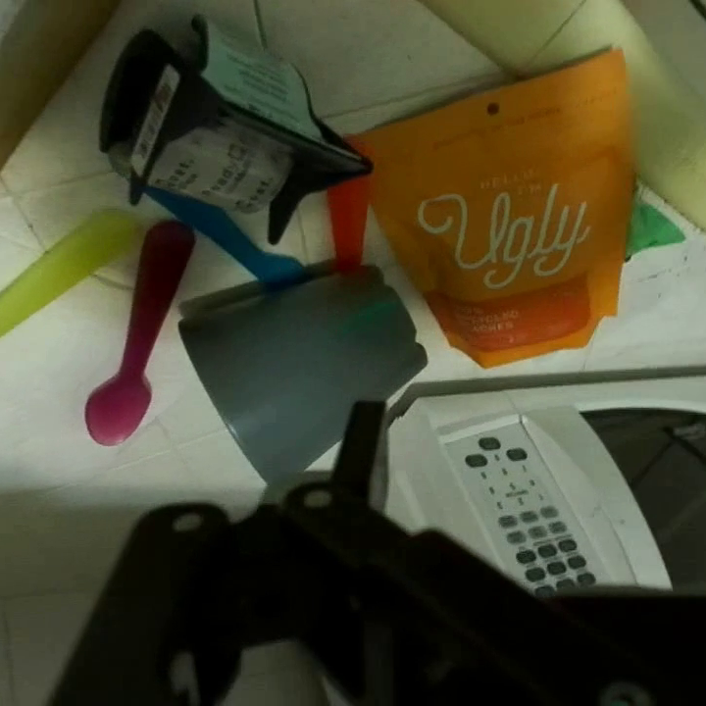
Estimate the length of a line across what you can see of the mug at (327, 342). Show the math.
Physical span ~ 9.9 cm
Opposite edges: (213, 403), (403, 302)
Apparent span = sqrt((403 - 213)**2 + (403 - 302)**2) = 215 px
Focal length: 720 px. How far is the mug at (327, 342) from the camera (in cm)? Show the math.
Distance = focal length * physical span / apparent span = 720 * 9.9 / 215 = 33.2 cm
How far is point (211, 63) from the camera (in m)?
0.224
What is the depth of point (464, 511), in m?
0.452
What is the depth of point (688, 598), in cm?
9.7
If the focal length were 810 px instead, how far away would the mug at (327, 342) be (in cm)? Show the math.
Distance = focal length * physical span / apparent span = 810 * 9.9 / 215 = 37.3 cm
